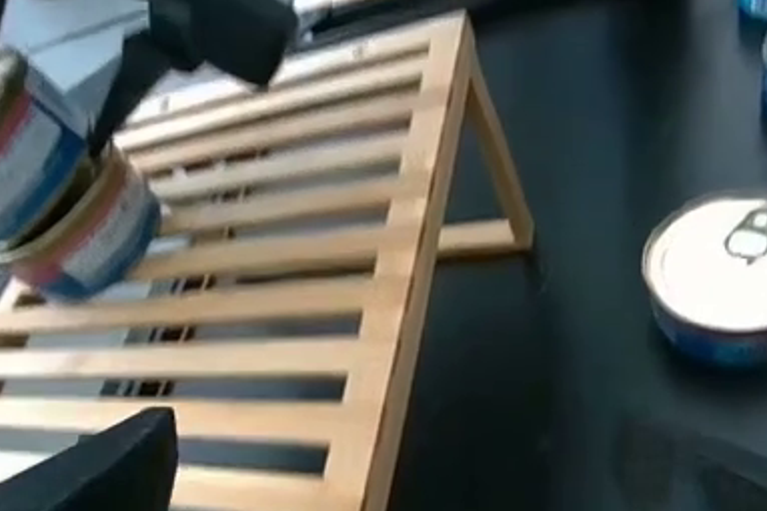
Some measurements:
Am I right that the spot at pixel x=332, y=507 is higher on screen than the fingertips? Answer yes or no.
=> no
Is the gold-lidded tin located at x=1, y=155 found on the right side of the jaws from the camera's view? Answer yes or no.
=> no
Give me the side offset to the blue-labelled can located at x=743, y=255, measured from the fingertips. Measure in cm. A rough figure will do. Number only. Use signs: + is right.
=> +19
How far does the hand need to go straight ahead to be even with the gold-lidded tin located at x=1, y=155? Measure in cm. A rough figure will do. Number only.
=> 18
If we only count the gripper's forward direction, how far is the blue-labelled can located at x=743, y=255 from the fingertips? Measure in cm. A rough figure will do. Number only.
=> 22
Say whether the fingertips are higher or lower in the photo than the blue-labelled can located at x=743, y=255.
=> lower
